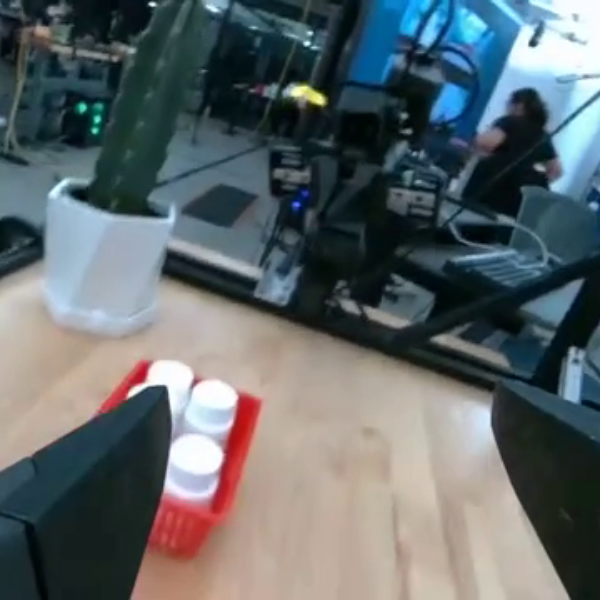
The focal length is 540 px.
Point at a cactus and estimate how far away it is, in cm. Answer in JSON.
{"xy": [165, 60], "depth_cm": 51.9}
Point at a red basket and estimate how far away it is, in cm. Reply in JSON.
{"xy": [184, 524], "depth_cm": 35.3}
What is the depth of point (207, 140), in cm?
580.3
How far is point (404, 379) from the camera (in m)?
0.74
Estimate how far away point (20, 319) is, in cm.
57.7
